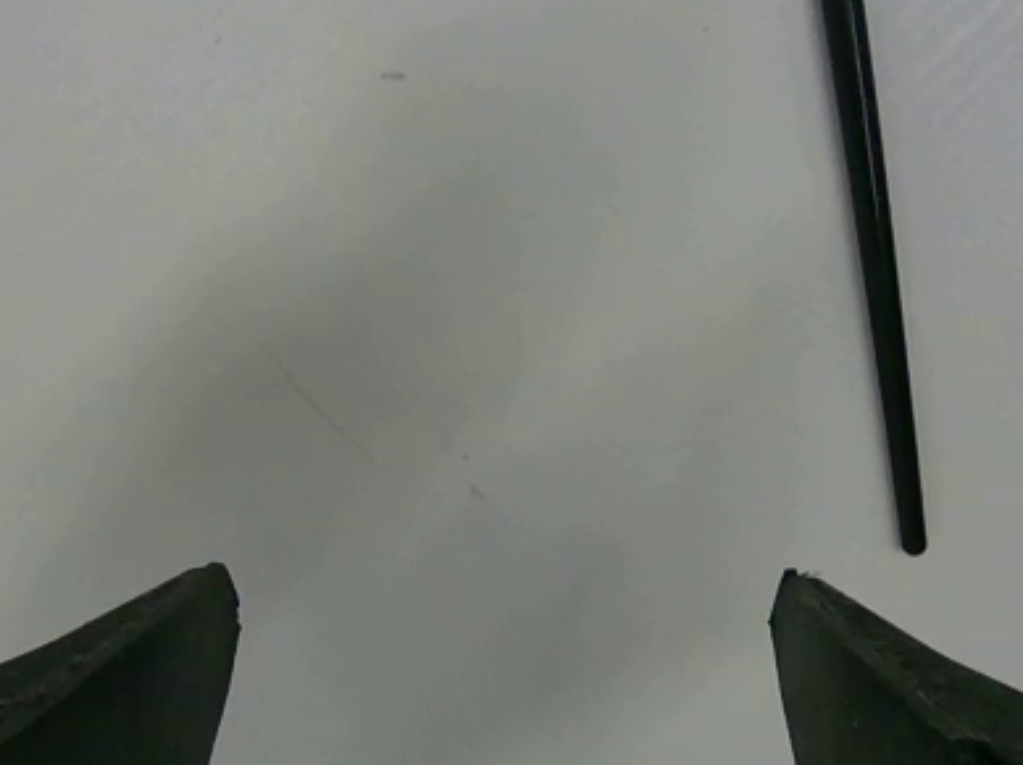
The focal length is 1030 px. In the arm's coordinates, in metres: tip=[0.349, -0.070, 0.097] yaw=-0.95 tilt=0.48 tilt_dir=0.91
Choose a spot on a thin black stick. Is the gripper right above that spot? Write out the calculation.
Thin black stick: pixel (850, 69)
Going straight down, the gripper lands at: (574, 388)
Gap right in the picture ~ 0.052 m
Gap up in the picture ~ 0.067 m
Picture right, in the arm's axes = (cos(yaw), sin(yaw)) = (cos(-0.95), sin(-0.95)) = (0.582, -0.813)
Picture up, in the arm's axes = (-sin(yaw), cos(yaw)) = (0.813, 0.582)
Move = gap right * picture right + gap up * picture up = 0.052 * (0.582, -0.813) + 0.067 * (0.813, 0.582) = (0.085, -0.003) m
Goal = tip + move = (0.349, -0.070) + (0.085, -0.003) = (0.434, -0.073) m
Length of the move = sqrt(0.085**2 + (-0.003)**2) = 0.085 m
Lined up (within 0.02 m)? 0.085 >= 0.02, so no
